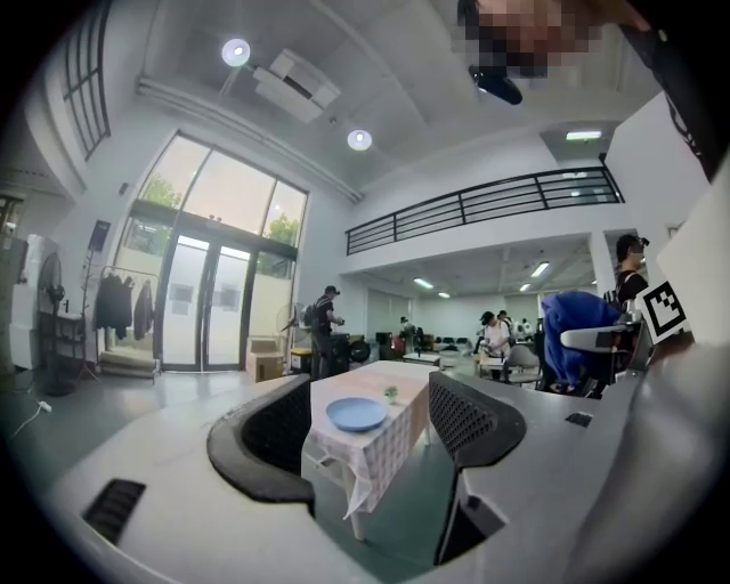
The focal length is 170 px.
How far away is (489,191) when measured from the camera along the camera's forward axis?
261.1 cm

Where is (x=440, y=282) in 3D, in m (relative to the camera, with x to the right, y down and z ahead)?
(2.275, -0.269, 5.355)

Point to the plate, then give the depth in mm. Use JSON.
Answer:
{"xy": [355, 412], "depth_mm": 647}

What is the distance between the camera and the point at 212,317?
8.003 feet

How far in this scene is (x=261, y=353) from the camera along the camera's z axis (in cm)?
265.4

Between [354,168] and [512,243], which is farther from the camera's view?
[354,168]

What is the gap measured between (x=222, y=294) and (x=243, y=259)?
0.801 m

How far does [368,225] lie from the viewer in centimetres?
431.8

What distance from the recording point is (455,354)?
19.398 ft

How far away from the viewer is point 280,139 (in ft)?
9.046

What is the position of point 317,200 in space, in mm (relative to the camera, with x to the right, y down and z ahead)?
(-1380, -2383, 4156)

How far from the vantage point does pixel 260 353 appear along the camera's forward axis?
260.2cm

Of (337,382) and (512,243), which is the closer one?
(337,382)

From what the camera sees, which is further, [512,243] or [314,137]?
[314,137]

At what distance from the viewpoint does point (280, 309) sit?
11.514ft

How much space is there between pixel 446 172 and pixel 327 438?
14.885 ft

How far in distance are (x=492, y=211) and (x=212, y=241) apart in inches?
202.24

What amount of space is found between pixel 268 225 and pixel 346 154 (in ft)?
9.337
